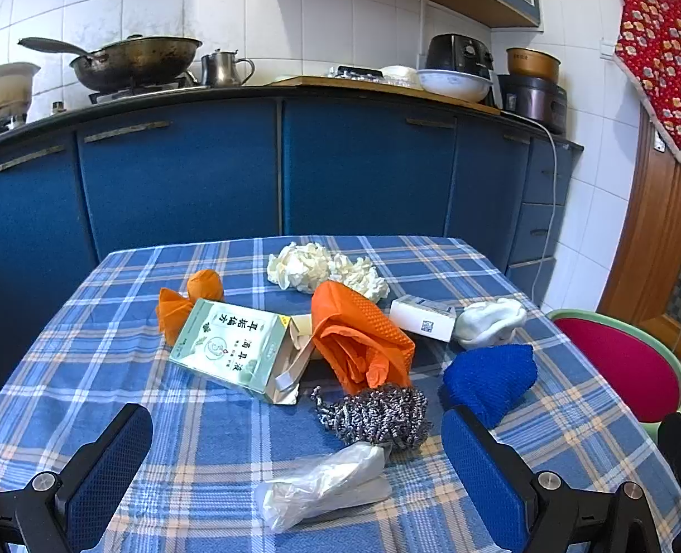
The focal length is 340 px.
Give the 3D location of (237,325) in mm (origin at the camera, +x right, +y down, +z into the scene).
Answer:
(-73, 34, 237)

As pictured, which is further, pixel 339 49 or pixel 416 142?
pixel 339 49

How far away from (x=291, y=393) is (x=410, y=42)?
4.728ft

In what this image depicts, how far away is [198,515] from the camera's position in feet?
0.470

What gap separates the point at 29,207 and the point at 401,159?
78.9cm

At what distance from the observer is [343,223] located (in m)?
0.768

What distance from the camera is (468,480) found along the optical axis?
84mm

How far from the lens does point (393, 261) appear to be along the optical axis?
452 millimetres

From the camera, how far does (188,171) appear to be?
22.27 inches

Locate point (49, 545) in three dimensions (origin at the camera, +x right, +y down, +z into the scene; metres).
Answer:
(-0.053, 0.050, 0.031)

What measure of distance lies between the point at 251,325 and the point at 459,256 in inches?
13.77

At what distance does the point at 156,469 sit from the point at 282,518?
9.5cm

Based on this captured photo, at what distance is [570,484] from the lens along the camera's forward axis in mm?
161

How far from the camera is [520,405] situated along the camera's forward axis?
9.04 inches

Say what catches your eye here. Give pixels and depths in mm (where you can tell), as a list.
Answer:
- blue cloth [488, 380]: 219 mm
- checked tablecloth [207, 444]: 189 mm
- steel scourer [372, 417]: 180 mm
- crumpled clear plastic bag [324, 483]
- orange mesh cloth [357, 338]
- green box [231, 349]: 227 mm

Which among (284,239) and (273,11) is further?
(273,11)

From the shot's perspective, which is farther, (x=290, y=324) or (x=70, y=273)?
(x=70, y=273)

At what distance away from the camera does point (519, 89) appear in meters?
1.030
